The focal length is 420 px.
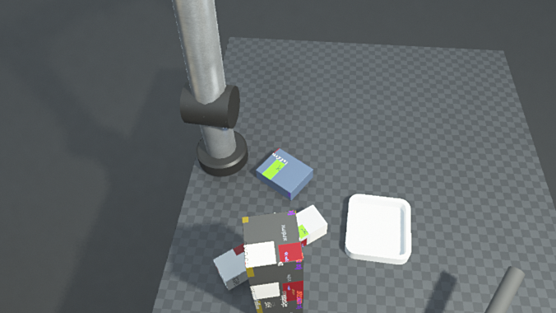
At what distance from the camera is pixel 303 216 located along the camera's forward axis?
0.722 m

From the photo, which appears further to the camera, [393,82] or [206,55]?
[393,82]

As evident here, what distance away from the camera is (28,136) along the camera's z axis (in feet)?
6.183

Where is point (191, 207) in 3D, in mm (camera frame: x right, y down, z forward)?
(-158, 95, 786)

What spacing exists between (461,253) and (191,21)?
0.568 metres

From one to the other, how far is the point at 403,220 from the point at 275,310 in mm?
281

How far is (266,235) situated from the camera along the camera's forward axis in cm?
51.8

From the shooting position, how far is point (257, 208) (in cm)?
77.8

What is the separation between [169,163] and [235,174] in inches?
39.36

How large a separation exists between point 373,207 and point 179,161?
3.803 ft

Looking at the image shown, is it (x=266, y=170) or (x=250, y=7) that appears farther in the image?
(x=250, y=7)

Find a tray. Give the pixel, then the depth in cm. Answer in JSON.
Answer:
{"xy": [378, 229], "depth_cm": 73.6}

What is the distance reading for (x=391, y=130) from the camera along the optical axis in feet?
2.882

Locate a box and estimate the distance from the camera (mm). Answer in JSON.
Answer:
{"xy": [274, 263], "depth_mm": 496}

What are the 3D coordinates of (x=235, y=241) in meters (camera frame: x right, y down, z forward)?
(-0.073, 0.148, 0.739)

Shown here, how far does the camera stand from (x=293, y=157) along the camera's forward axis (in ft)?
2.660

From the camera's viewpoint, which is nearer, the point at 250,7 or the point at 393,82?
the point at 393,82

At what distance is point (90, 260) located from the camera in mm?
1514

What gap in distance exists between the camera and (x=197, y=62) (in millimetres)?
642
